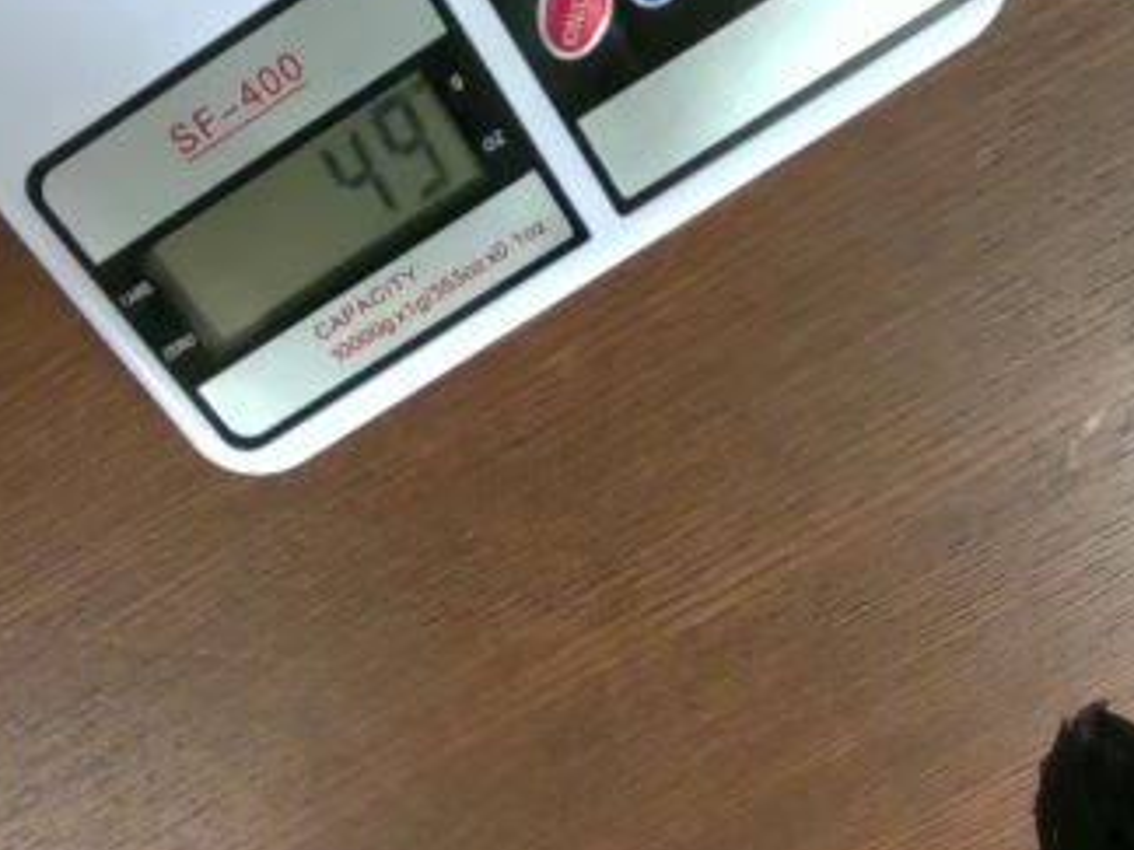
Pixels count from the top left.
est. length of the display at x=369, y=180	5.1 cm.
